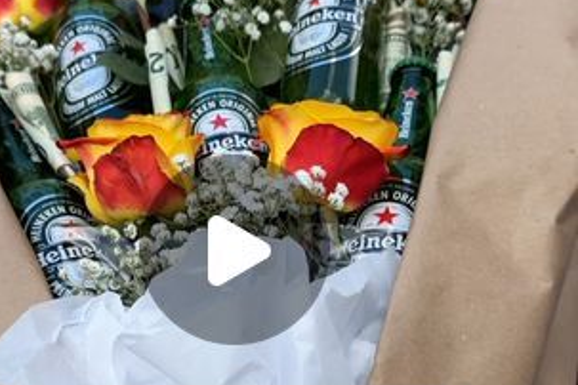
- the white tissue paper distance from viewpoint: 100.4 cm
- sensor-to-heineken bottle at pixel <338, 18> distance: 116.5 cm
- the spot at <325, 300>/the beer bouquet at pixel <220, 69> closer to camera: the spot at <325, 300>
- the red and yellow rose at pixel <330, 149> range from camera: 104.6 cm
